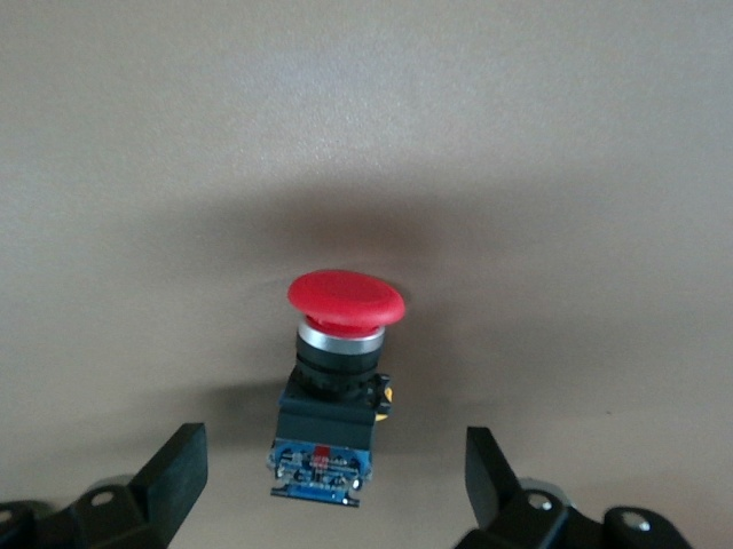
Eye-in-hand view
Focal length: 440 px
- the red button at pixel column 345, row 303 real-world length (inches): 1.5
